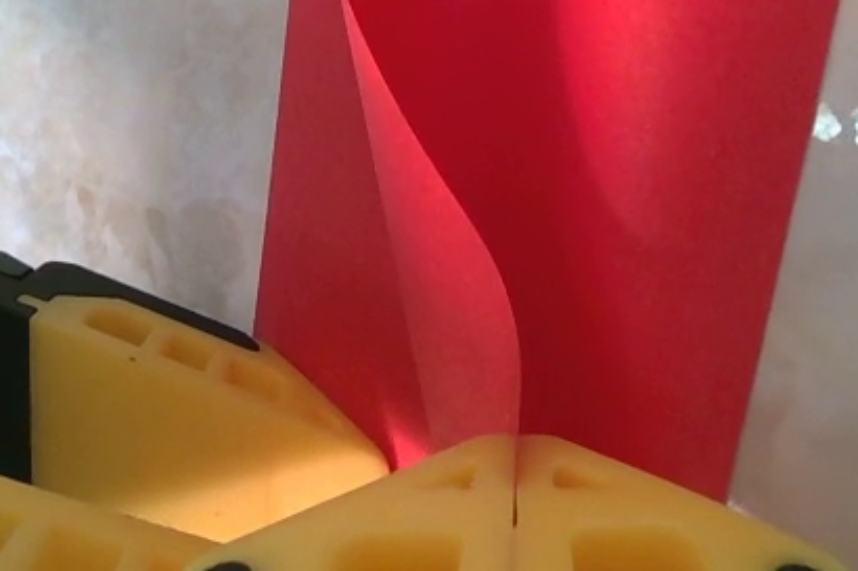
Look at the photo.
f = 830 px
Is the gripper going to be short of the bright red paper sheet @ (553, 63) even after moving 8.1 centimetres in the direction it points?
No
